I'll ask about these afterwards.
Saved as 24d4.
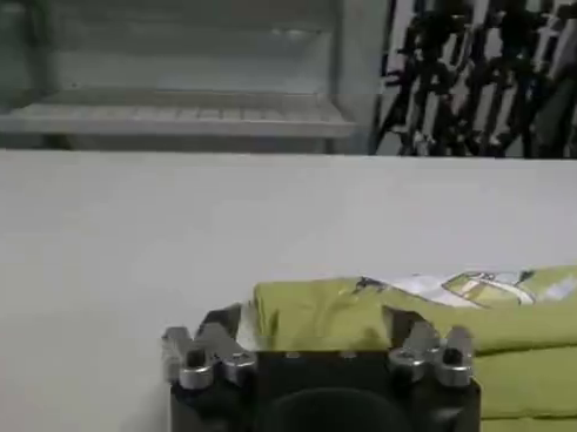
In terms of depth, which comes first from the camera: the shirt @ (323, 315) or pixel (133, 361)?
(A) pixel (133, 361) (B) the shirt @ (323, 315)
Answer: A
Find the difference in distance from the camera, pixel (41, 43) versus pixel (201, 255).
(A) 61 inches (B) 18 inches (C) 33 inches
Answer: C
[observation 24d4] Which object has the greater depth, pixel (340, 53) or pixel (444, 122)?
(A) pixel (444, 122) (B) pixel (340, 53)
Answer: B
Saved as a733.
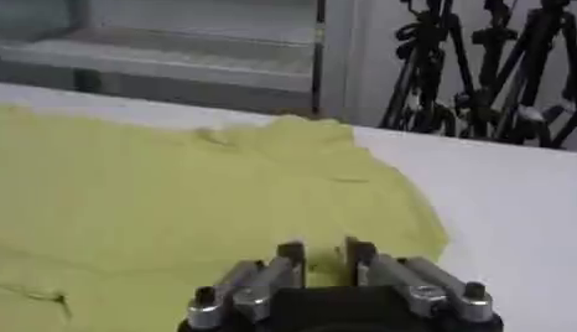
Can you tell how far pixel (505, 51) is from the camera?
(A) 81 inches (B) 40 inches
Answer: B
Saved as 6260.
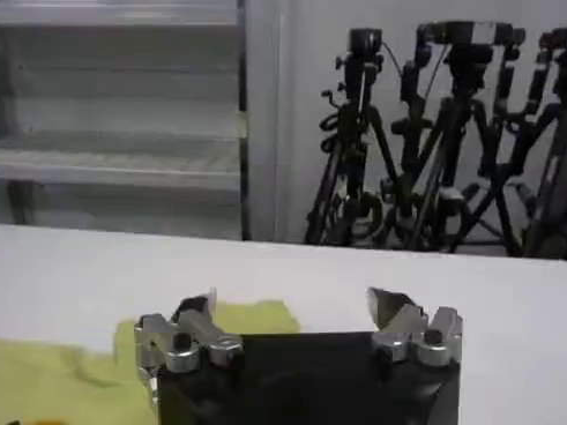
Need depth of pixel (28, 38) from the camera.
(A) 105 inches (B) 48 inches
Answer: B
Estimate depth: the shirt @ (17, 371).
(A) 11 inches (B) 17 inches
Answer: A
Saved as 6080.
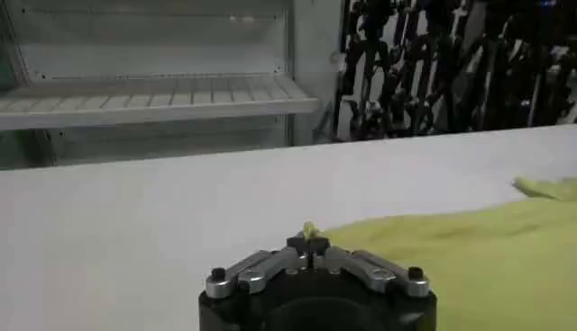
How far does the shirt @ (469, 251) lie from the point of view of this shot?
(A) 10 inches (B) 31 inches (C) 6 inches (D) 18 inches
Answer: A
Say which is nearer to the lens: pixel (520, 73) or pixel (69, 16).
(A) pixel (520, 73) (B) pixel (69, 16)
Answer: B
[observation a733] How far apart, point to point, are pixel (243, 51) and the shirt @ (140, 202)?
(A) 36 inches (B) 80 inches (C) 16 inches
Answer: A
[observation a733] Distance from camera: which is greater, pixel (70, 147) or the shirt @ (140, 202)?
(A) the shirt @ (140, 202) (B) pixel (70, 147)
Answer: B
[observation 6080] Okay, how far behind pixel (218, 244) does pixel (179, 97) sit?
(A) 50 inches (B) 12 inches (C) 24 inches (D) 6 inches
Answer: C
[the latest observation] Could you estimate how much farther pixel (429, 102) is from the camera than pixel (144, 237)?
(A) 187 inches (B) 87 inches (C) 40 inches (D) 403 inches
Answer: C
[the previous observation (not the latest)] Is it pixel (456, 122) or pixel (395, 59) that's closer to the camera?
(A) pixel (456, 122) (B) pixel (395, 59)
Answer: A
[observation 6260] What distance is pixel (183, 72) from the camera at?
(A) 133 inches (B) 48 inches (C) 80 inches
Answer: B
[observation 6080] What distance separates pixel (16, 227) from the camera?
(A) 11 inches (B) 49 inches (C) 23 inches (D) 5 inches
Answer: A
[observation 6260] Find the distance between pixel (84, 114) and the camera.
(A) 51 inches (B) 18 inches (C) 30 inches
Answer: A
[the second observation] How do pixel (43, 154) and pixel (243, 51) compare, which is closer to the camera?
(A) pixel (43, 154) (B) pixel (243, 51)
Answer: A
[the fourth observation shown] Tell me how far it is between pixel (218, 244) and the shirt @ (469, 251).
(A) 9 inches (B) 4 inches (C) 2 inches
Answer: A
